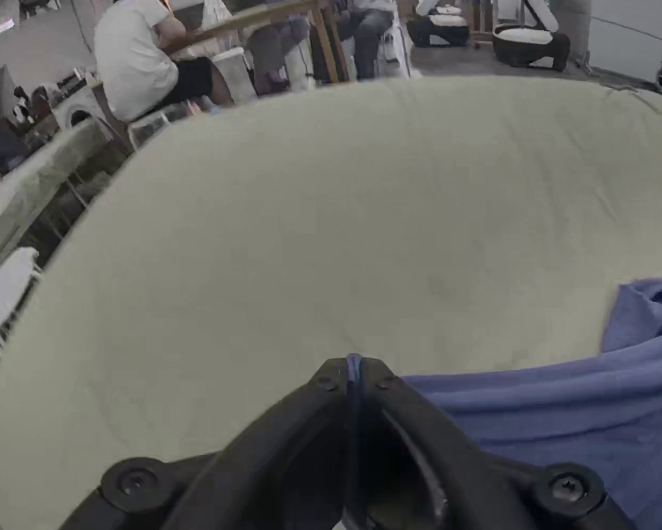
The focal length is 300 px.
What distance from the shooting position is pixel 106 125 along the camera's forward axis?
1345mm

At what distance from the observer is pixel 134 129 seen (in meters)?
1.216

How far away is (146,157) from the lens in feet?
2.454

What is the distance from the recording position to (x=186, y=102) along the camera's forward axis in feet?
4.356

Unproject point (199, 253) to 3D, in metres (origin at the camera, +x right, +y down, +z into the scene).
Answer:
(-0.191, -0.014, 0.411)

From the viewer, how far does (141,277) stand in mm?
408

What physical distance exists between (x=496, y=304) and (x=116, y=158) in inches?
79.44

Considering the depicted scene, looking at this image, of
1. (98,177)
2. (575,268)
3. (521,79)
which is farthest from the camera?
(98,177)

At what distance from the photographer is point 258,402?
26.0 cm

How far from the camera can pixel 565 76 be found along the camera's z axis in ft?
5.534

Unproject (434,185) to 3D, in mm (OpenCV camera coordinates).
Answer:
(144, -110, 394)

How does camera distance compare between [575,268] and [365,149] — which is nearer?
[575,268]

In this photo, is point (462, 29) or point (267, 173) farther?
point (462, 29)

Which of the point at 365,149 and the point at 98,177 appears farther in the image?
the point at 98,177

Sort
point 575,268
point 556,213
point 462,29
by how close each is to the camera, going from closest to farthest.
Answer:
point 575,268
point 556,213
point 462,29

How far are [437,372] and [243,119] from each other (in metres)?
0.756

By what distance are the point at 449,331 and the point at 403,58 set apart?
299.6 cm

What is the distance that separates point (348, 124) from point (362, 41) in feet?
4.518

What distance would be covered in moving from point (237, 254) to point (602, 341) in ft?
1.427

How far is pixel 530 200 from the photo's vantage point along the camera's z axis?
1.107ft

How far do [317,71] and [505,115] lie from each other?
185.6cm

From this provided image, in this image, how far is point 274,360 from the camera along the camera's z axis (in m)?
0.285

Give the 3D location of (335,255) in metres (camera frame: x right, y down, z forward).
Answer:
(0.005, -0.010, 0.352)
